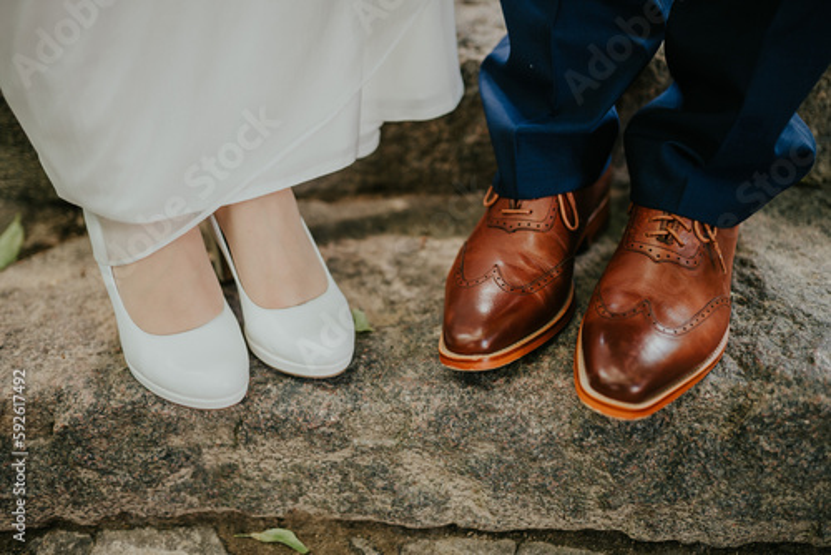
In reality, the brown leather brogue shoe at 655,314 is eleven centimetres wide.
From the image, the width of the white high-heeled shoe at 298,326 is estimated at eight centimetres.
The camera is separated from the shoe sole at 542,333 by sixty-nine centimetres.
In this image, the depth of the white high-heeled shoe at 298,326 is roughly sixty-eight centimetres.
